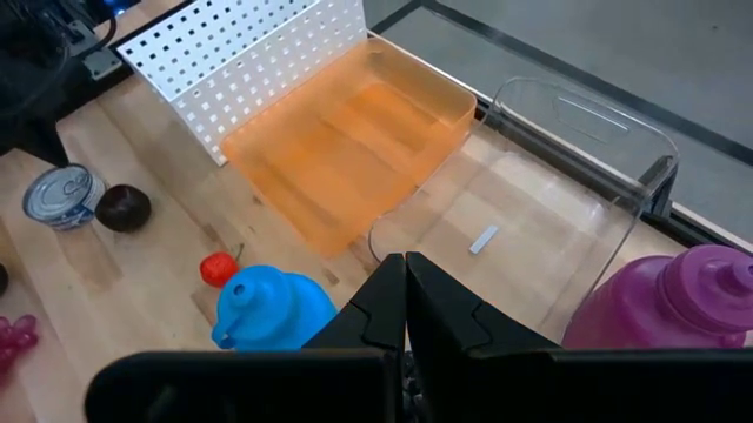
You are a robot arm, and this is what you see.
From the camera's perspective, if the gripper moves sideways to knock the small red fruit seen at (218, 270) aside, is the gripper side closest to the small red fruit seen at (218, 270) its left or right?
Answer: left
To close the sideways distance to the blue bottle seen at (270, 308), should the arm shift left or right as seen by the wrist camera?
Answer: left
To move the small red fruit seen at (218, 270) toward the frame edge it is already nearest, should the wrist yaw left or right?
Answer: right
